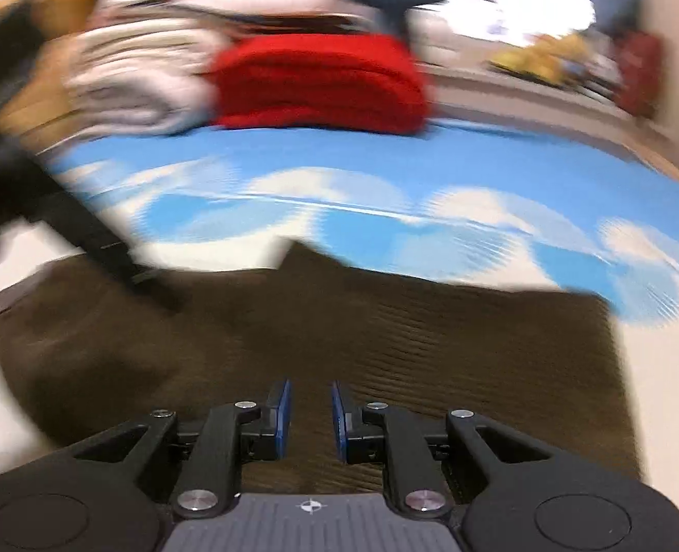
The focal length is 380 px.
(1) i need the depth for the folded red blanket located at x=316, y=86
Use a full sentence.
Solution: The folded red blanket located at x=316, y=86 sits 0.863 m from the camera.
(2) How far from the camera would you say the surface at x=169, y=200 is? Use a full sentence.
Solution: The surface at x=169, y=200 lies at roughly 0.596 m from the camera.
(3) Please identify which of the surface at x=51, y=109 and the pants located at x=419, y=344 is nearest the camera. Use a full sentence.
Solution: When the surface at x=51, y=109 and the pants located at x=419, y=344 are compared by distance to the camera, the closer is the pants located at x=419, y=344.
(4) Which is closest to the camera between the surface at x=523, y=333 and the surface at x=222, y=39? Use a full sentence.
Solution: The surface at x=523, y=333 and the surface at x=222, y=39 differ in depth, and the closer of them is the surface at x=523, y=333.
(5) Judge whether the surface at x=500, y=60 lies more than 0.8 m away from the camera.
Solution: Yes
